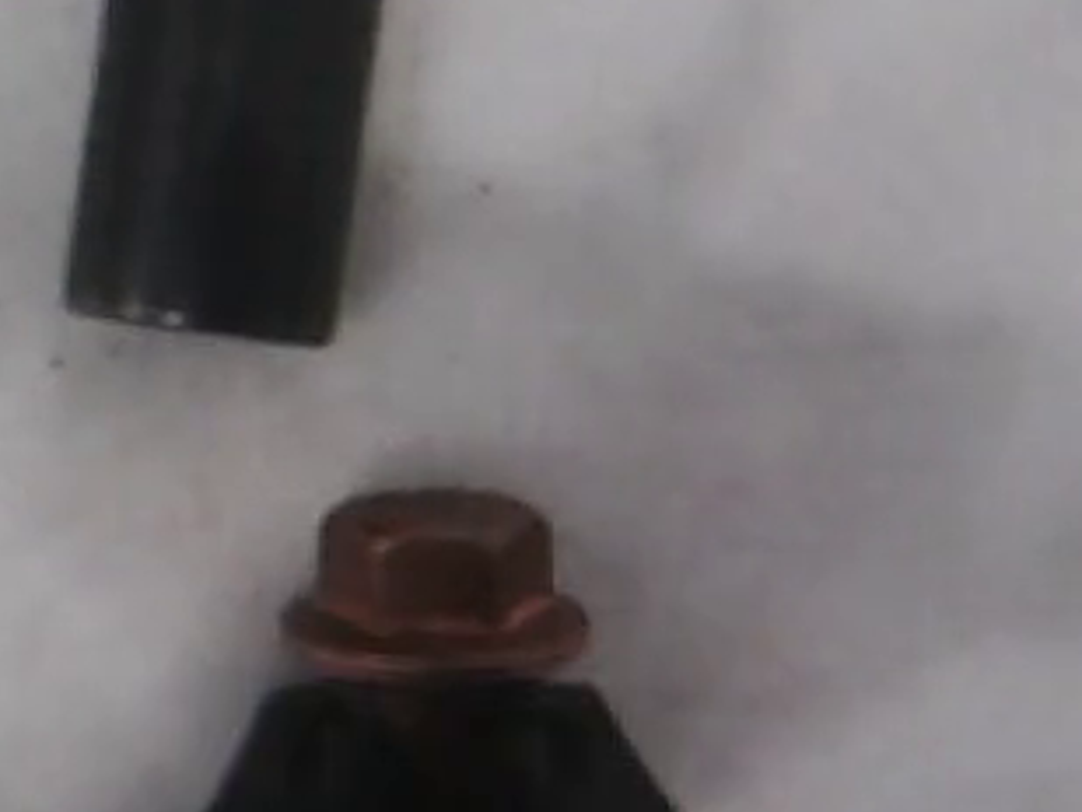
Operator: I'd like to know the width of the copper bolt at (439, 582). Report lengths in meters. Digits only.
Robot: 0.016
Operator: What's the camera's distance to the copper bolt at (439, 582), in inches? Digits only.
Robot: 4.4
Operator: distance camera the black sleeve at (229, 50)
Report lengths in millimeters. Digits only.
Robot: 105
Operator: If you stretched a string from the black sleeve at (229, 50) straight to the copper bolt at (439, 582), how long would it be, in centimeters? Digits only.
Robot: 3.6
